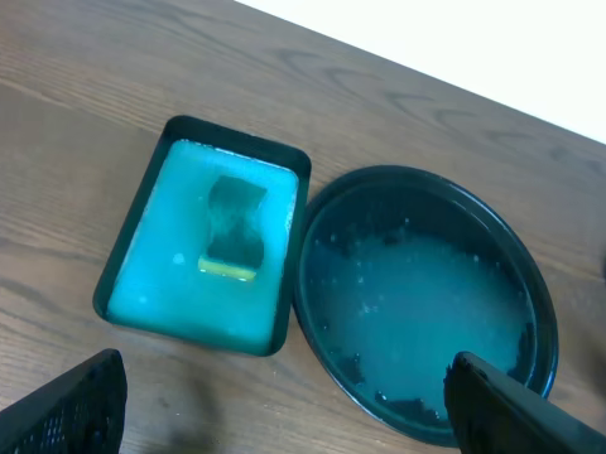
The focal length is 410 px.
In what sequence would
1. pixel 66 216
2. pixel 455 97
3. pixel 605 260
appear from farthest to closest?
pixel 455 97 → pixel 605 260 → pixel 66 216

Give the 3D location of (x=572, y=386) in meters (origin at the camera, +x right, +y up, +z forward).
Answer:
(0.343, -0.203, 0.531)

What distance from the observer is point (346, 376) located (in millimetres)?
443

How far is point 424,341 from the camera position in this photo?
495mm

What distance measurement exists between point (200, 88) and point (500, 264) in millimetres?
494

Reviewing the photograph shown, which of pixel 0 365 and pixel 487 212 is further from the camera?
pixel 487 212

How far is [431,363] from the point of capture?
484 mm

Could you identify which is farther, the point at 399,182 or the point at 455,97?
the point at 455,97

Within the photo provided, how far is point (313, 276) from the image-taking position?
0.493 metres

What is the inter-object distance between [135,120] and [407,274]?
0.406 metres

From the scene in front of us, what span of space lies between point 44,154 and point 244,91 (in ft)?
0.928

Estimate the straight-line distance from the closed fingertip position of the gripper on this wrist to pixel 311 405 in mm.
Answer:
363

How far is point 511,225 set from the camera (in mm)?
637

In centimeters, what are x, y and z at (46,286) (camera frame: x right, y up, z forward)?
(-25.9, -6.0, 40.0)

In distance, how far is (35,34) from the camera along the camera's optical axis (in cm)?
54.6

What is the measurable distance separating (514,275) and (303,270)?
0.307 meters

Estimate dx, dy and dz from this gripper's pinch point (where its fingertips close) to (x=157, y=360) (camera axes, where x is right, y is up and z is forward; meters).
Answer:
(-0.140, -0.098, 0.305)

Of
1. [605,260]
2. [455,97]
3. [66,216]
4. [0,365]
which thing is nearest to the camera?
[0,365]

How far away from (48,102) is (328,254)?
0.401 metres

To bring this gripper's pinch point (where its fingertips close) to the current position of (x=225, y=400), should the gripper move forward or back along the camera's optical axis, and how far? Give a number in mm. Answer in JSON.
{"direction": "forward", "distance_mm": 307}

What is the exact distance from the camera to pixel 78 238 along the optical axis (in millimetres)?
432

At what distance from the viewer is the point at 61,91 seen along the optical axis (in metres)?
0.514

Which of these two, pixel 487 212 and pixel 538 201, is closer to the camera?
pixel 487 212

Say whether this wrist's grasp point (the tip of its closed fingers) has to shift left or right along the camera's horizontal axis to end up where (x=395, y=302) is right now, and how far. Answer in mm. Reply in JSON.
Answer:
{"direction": "right", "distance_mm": 118}

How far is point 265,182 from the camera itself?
0.534m

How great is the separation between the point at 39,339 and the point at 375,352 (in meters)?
0.347

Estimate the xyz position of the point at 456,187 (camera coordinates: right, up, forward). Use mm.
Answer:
(224, 58, 609)
